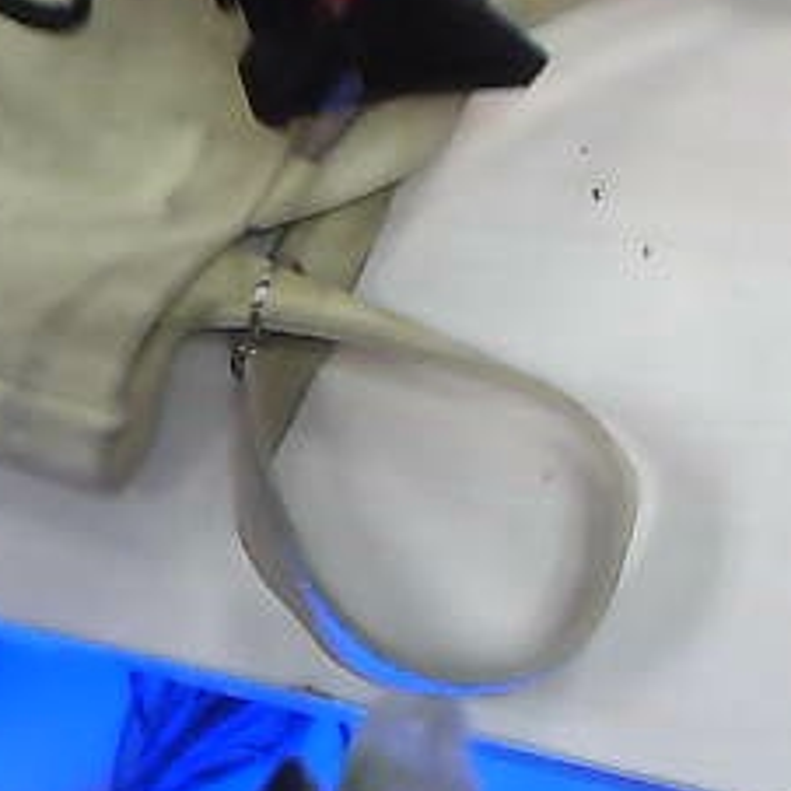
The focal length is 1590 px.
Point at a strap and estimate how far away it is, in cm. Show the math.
Pixel: (253, 299)
Endpoints: (239, 431), (611, 600)
Apparent size = √((611 − 239)² + (600 − 431)²) = 409 px
Physical size ≈ 10.8 cm
Distance = focal length × physical size / apparent size = 1590 × 10.8 / 409 = 42.0 cm
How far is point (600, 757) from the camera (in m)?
0.374
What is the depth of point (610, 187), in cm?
45.3
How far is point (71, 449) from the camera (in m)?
0.411
